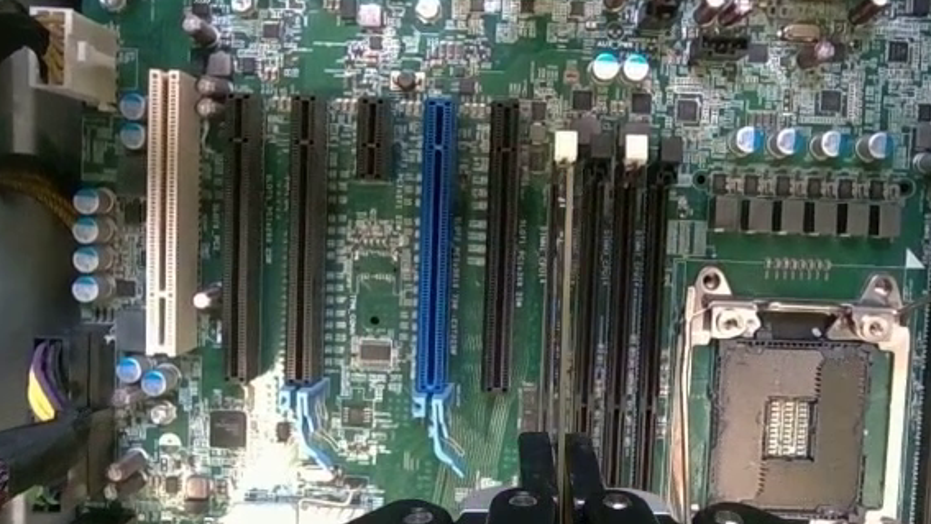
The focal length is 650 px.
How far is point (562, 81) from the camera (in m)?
0.205
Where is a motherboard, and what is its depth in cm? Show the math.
Pixel: (429, 216)
Edges: (81, 287), (926, 275)
Apparent size = √((926 − 81)² + (287 − 275)²) = 845 px
Actual size ≈ 26.8 cm
Distance = focal length × actual size / apparent size = 650 × 26.8 / 845 = 20.6 cm
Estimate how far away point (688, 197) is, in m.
0.206
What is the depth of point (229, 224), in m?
0.197
